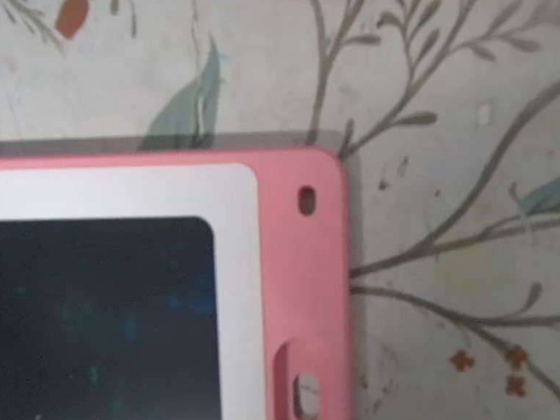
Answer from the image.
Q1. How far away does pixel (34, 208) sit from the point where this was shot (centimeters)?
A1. About 10.0 centimeters.

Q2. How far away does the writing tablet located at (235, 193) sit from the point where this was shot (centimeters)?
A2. Estimated at 9.1 centimeters.

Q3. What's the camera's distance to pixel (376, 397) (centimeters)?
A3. The depth is 8.9 centimeters.

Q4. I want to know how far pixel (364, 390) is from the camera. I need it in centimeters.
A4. That's 9.0 centimeters.

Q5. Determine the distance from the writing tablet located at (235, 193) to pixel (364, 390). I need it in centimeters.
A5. Around 4.2 centimeters.

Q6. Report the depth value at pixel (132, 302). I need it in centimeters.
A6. Roughly 9.6 centimeters.

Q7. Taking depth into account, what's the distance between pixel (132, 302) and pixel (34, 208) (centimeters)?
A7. It's about 2.5 centimeters.

